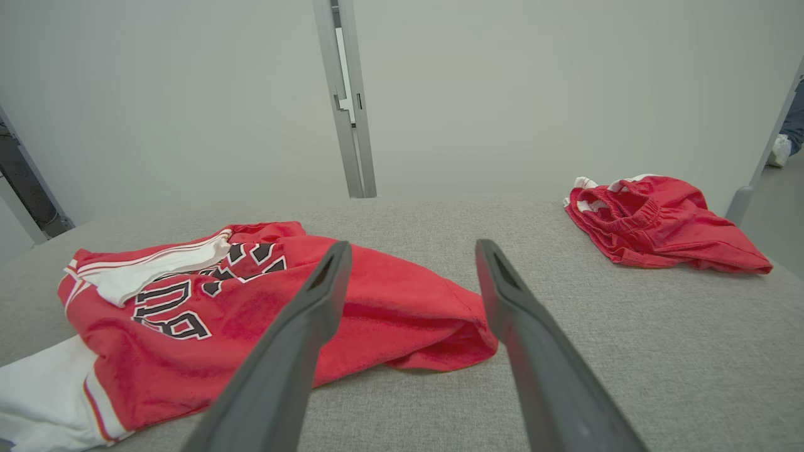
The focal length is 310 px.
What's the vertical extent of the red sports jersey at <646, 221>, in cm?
5.3 centimeters

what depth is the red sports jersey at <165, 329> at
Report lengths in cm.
25.9 centimeters

